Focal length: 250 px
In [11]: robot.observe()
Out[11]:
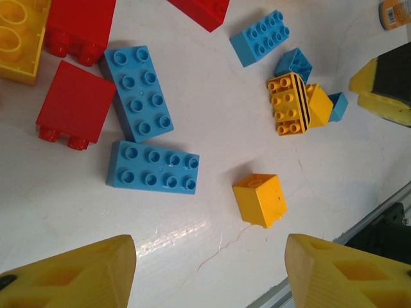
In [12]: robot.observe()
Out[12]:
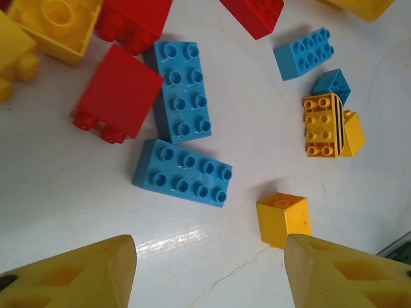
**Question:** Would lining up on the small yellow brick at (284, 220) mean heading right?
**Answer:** Yes

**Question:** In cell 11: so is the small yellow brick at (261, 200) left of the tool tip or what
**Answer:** No

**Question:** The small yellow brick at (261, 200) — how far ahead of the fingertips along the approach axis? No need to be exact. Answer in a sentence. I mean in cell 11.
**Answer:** It's 0.11 m.

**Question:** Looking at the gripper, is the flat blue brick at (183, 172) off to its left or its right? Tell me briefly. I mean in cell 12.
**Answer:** Left, no doubt.

